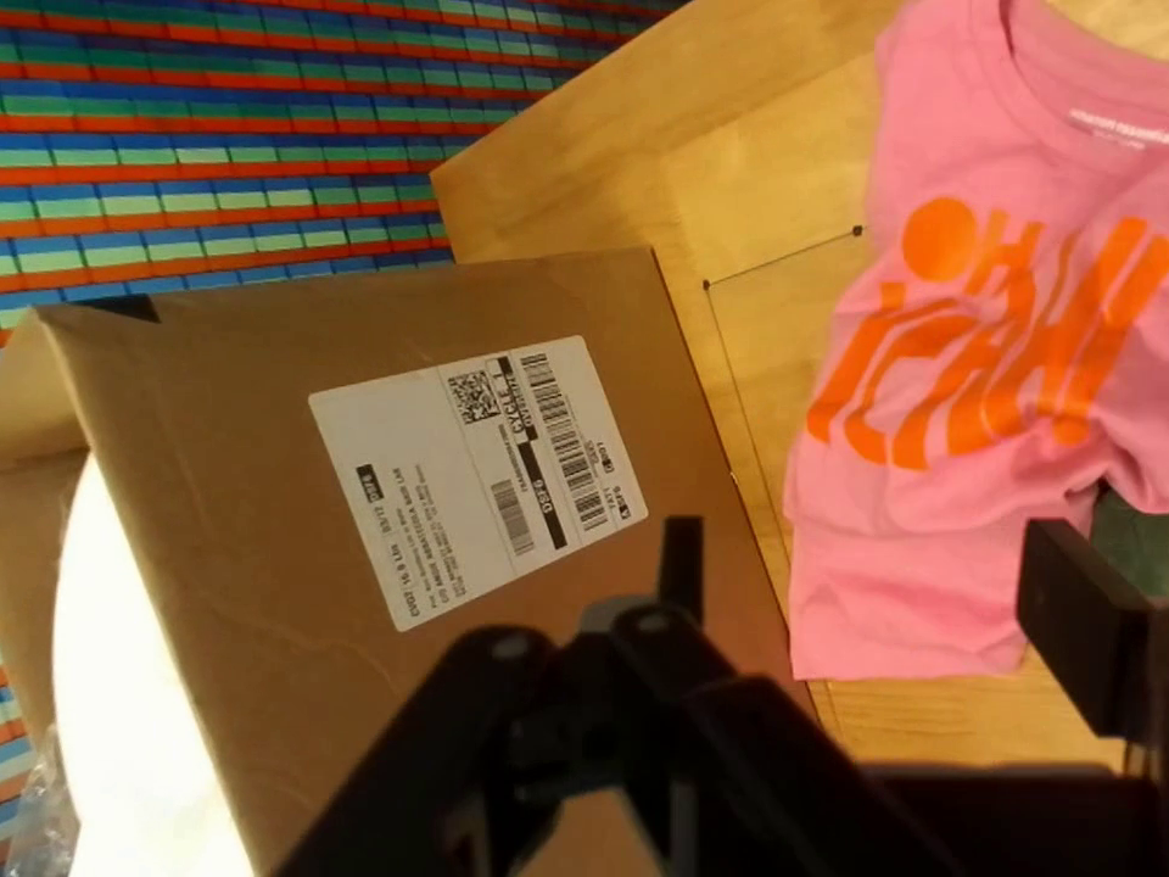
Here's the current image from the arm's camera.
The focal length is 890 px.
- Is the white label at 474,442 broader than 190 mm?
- No
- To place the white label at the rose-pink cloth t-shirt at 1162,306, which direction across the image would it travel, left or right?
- Right
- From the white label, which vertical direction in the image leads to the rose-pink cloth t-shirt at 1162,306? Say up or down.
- Up
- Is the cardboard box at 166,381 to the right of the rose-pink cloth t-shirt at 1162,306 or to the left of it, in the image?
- Left
